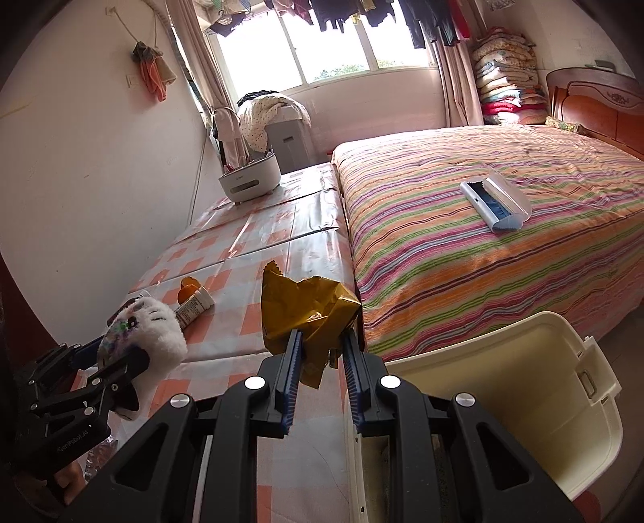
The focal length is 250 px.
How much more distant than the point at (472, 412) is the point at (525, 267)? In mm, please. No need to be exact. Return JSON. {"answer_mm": 173}
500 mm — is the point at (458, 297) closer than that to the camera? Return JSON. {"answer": true}
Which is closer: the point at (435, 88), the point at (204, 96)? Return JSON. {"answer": "point at (204, 96)"}
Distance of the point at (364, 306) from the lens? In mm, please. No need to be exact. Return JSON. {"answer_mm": 307}
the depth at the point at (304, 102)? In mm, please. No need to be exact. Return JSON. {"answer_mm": 2135}
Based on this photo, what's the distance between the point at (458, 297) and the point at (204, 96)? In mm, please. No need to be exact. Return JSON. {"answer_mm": 1867}
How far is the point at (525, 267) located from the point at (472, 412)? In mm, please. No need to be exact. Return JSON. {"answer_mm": 273}
